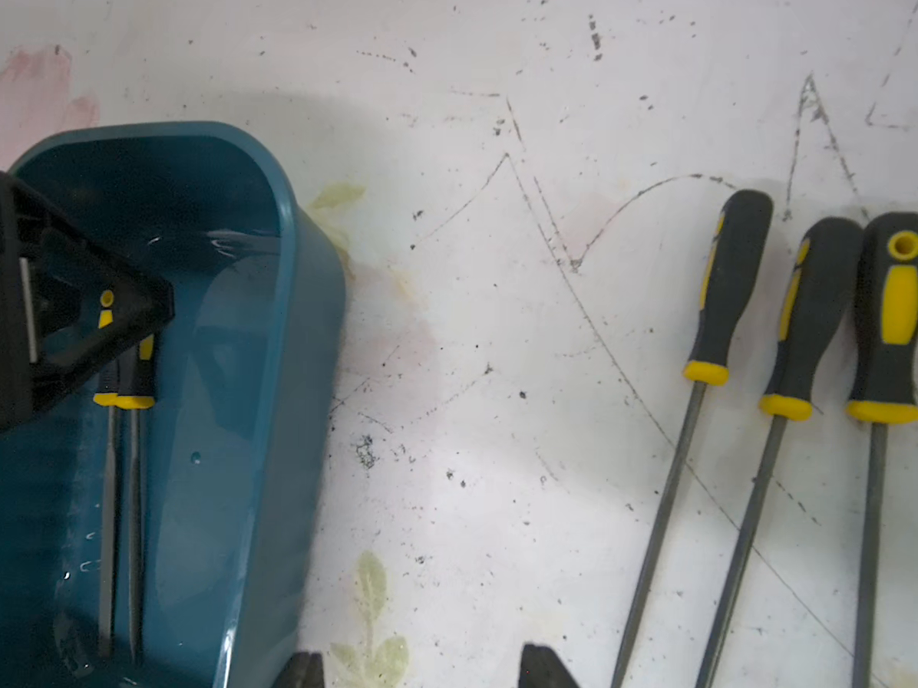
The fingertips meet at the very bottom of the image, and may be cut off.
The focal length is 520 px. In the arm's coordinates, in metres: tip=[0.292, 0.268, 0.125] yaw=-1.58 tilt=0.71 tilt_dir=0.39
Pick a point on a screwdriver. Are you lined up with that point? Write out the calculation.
Screwdriver: pixel (737, 248)
Spot straight below the gripper: (508, 578)
Offset right in the picture ≈ 0.082 m
Offset up in the picture ≈ 0.107 m
Picture right, in the arm's axes = (cos(yaw), sin(yaw)) = (cos(-1.58), sin(-1.58)) = (-0.009, -1.000)
Picture up, in the arm's axes = (-sin(yaw), cos(yaw)) = (1.000, -0.009)
Move = offset right × picture right + offset up × picture up = 0.082 × (-0.009, -1.000) + 0.107 × (1.000, -0.009) = (0.106, -0.083) m
New position = tip + move = (0.292, 0.268) + (0.106, -0.083) = (0.398, 0.185) m
Length of the move = √(0.106² + (-0.083)²) = 0.135 m
Lined up (within 0.02 m)? 0.135 ≥ 0.02, so no
